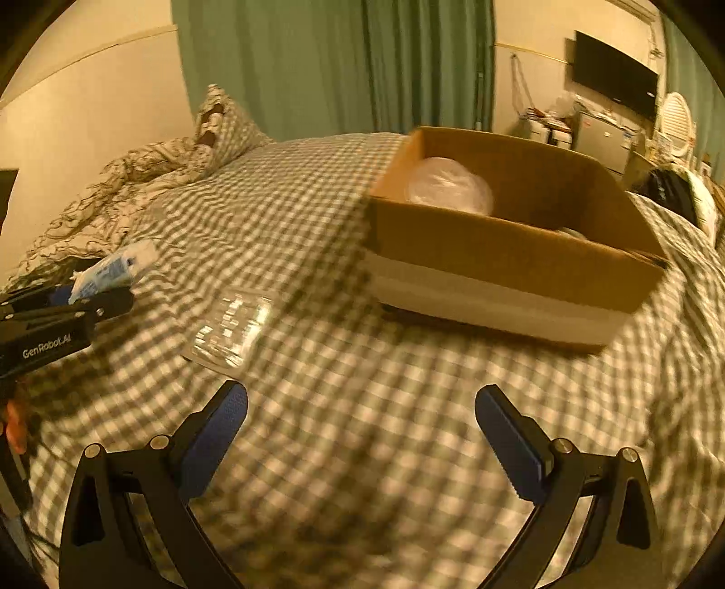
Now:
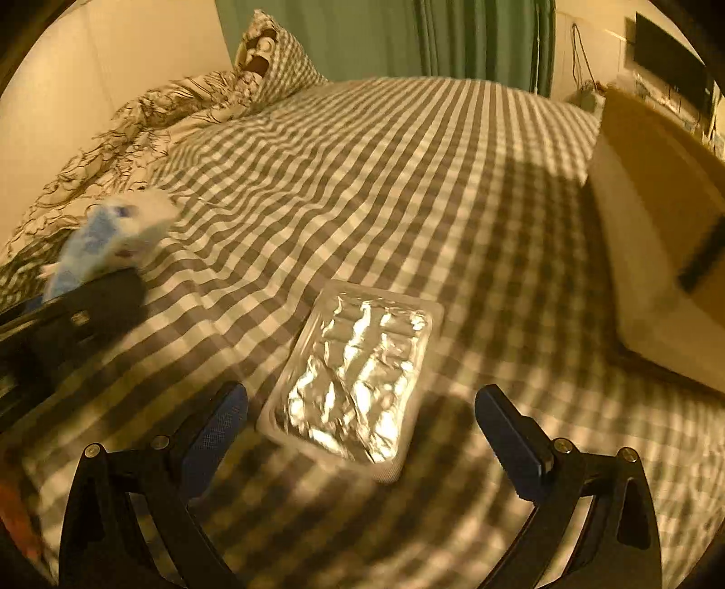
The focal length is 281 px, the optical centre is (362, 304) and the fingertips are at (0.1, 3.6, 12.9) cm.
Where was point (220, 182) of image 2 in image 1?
[179, 231]
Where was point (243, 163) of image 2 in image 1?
[193, 218]
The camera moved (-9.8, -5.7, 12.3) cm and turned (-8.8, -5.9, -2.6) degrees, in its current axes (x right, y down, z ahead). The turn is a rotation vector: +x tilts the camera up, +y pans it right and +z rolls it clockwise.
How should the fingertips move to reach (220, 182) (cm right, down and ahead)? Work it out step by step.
Same point in image 1: (179, 231)
Lens distortion: too large to triangulate
Depth ≈ 22.3 cm
Right of the camera ≈ -13.5 cm
Down from the camera ≈ -11.5 cm
From the fingertips = (right, down, depth) - fingertips = (-13.5, -11.5, 22.3) - (0.1, 3.6, 12.9) = (-13.6, -15.1, 9.4) cm
Would the fingertips close on that exact spot? no
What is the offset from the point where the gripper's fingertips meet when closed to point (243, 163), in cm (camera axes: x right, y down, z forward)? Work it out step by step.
Same point in image 1: (193, 218)
Lens distortion: too large to triangulate
Depth ≈ 24.0 cm
Right of the camera ≈ -12.2 cm
Down from the camera ≈ -14.3 cm
From the fingertips = (right, down, depth) - fingertips = (-12.2, -14.3, 24.0) - (0.1, 3.6, 12.9) = (-12.3, -17.9, 11.1) cm
Would the fingertips close on that exact spot? no
